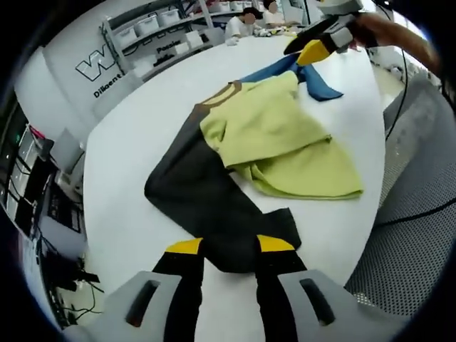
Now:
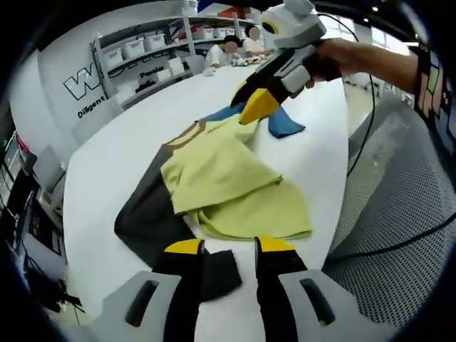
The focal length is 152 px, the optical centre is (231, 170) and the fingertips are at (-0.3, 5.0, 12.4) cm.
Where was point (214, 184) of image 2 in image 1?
[268, 135]
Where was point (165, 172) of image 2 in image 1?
[205, 127]
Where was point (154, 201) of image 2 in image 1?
[195, 157]
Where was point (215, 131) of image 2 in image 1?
[255, 89]
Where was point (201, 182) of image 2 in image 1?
[253, 134]
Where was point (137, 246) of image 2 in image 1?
[171, 210]
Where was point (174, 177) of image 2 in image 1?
[216, 132]
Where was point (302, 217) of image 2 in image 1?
[352, 177]
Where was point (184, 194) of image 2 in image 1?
[233, 147]
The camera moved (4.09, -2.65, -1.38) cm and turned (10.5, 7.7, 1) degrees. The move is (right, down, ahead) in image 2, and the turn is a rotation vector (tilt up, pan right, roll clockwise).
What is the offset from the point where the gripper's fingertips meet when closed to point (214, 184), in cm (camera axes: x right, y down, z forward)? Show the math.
Same point in image 1: (268, 135)
Lens distortion: small
With the camera's turn undone = (268, 135) rotated by (-10.5, -7.7, -1) degrees = (246, 164)
Shift in x = 246 - 214 = 32 px
Pixels from centre = 246 - 231 = 15 px
Depth = (focal length * move right - pixels from centre * move ahead) / shift = (152 * 4.09 - 15 * (-1.38)) / 32 = (621.68 - (-20.7)) / 32 = 642.38 / 32 = 20.1 cm
Right of the camera = (x - centre x) * depth / focal length = (214 - 231) * 20.1 / 152 = -2.2 cm
Down from the camera = (y - centre y) * depth / focal length = (184 - 170) * 20.1 / 152 = 1.9 cm
From the fingertips = (right, down, depth) - fingertips = (-2.2, 1.9, 20.1) - (-0.3, 5.0, 12.4) = (-1.9, -3.1, 7.7) cm
Would closing now pinch that exact spot? no
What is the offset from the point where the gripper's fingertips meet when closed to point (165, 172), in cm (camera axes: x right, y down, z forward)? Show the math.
Same point in image 1: (205, 127)
Lens distortion: too large to triangulate
Depth ~ 24.5 cm
Right of the camera ~ -11.4 cm
Down from the camera ~ 0.2 cm
From the fingertips = (right, down, depth) - fingertips = (-11.4, 0.2, 24.5) - (-0.3, 5.0, 12.4) = (-11.1, -4.8, 12.1) cm
Would closing now pinch that exact spot? no
